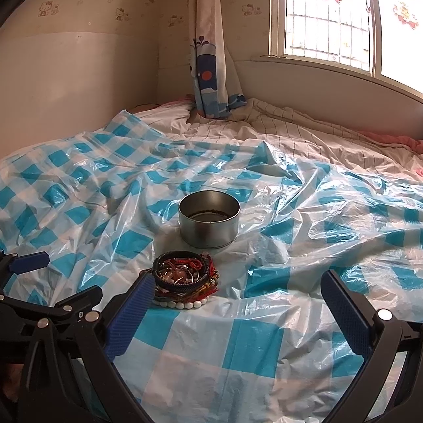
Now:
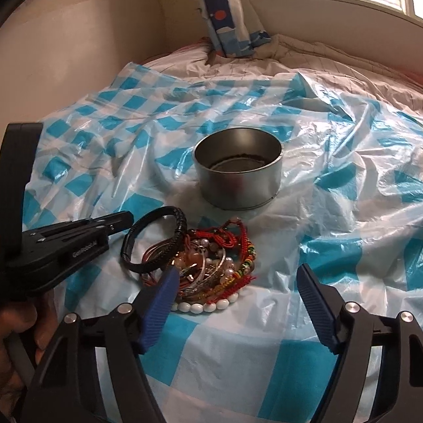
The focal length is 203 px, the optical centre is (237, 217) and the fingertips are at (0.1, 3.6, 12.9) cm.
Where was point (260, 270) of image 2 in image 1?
[221, 286]
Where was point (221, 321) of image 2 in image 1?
[196, 312]
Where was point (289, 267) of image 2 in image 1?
[240, 285]
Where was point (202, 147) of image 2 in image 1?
[184, 203]
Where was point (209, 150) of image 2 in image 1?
[189, 205]
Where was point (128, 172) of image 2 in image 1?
[125, 213]
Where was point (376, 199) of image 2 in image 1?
[306, 242]
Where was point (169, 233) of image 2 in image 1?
[157, 259]
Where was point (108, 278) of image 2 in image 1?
[113, 284]
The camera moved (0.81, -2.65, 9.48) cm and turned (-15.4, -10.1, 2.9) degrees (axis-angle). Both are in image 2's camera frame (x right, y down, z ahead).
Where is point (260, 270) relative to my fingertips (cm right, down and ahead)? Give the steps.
Same point in image 1: (221, 286)
Lens distortion: too large to triangulate
Depth by eye ~ 16.7 cm
Right of the camera = (x - centre x) * depth / focal length = (260 - 237) * 16.7 / 203 = 1.9 cm
Down from the camera = (y - centre y) * depth / focal length = (270 - 217) * 16.7 / 203 = 4.4 cm
From the fingertips = (right, down, depth) - fingertips = (1.9, 4.4, 16.7) - (0.1, 3.6, 12.9) = (1.8, 0.8, 3.8) cm
If I closed now, would that point be between the fingertips? no
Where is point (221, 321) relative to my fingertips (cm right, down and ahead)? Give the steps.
Same point in image 1: (196, 312)
Lens distortion: noticeable, but triangulation still works here
Corrected for the turn = (196, 312) rotated by (15.4, 10.1, -2.9) degrees = (237, 251)
Shift in y = 251 - 321 = -70 px
Pixels from centre = 251 - 217 = 34 px
Depth = (focal length * move down - pixels from centre * move ahead) / shift = (203 * (-2.65) - 34 * 9.48) / (-70) = (-537.95 - 322.32) / (-70) = -860.27 / (-70) = 12.3 cm
Right of the camera ~ -1.1 cm
Down from the camera ~ 6.9 cm
From the fingertips = (right, down, depth) - fingertips = (-1.1, 6.9, 12.3) - (0.1, 3.6, 12.9) = (-1.2, 3.3, -0.6) cm
If I closed now, would that point be between the fingertips? no
